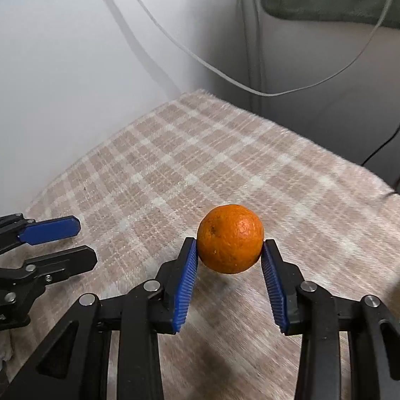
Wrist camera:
(1) How wide should I open the fingers to get around the tangerine located at <230, 238> (mm)? Answer in JSON.
Solution: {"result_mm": 36}
